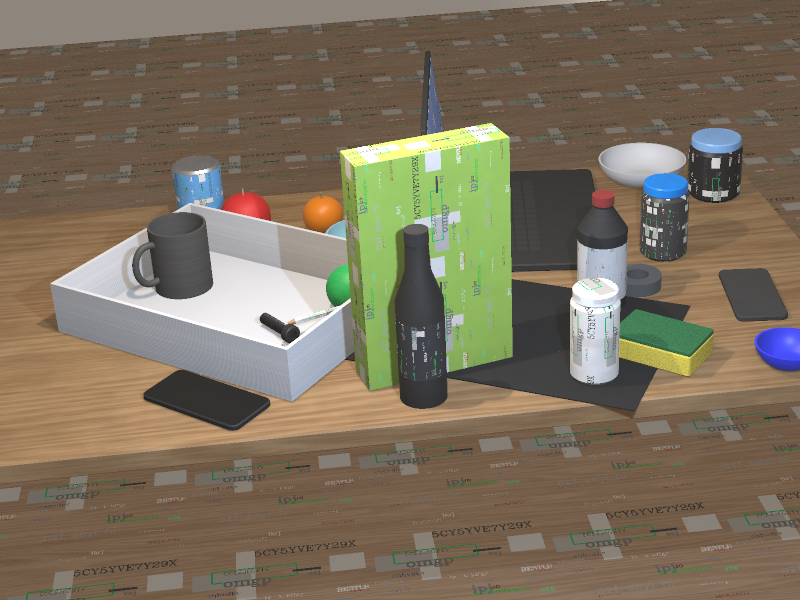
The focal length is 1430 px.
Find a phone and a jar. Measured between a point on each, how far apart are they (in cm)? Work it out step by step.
Phone: pixel (752, 295), depth ≈ 197.6 cm
Jar: pixel (664, 217), depth ≈ 205.9 cm
Difference in the image plane ≈ 15.4 cm
Depth difference = 205.9 − 197.6 = 8.3 cm
Distance = √(difference in the image plane² + depth difference²) = √(15.4² + 8.3²) = 17.5 cm
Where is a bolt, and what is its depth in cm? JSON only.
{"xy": [281, 327], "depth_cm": 193.1}
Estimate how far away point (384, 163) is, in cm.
168.3
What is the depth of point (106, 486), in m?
3.28
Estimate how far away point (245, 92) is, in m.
5.64
